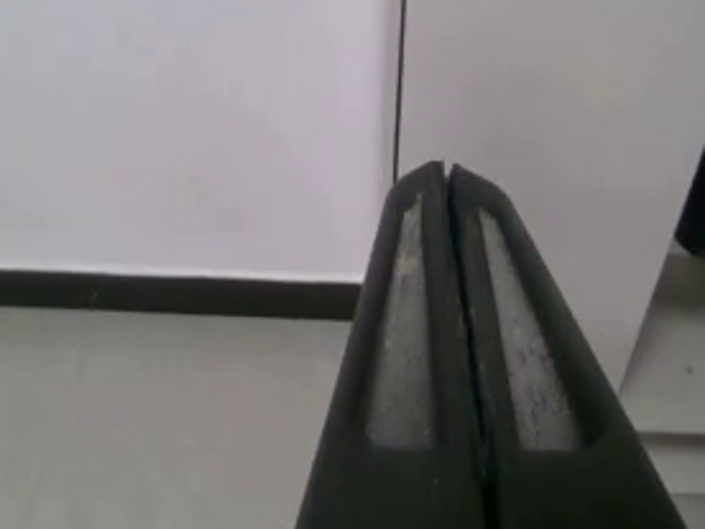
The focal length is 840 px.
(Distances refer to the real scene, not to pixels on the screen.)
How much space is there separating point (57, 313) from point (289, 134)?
486 millimetres

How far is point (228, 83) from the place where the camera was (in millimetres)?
972

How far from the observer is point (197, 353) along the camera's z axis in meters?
1.200

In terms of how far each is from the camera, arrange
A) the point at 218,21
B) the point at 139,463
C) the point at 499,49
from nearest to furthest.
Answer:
the point at 499,49 < the point at 218,21 < the point at 139,463

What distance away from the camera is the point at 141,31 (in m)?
0.928

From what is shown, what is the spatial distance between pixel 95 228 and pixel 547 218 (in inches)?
26.60

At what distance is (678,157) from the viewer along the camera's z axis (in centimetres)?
66.7

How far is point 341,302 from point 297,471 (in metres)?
0.251

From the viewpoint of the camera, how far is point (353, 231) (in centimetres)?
112.7

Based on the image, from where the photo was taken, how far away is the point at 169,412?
1.137 meters

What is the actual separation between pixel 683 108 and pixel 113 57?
0.627 metres

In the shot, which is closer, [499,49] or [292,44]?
[499,49]

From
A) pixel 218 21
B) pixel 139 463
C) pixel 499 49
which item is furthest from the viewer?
pixel 139 463

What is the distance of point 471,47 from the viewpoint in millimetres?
593

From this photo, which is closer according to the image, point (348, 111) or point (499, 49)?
point (499, 49)

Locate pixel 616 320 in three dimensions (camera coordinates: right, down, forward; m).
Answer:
(0.259, 0.055, 0.817)

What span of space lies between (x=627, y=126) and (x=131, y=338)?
810 millimetres

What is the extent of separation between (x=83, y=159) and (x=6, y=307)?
1.063ft

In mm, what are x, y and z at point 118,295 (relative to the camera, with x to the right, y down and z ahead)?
(-337, 43, 1227)

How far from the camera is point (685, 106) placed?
630 millimetres

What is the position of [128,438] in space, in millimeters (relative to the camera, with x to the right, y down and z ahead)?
(-290, 225, 1111)

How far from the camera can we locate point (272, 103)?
98.9 cm
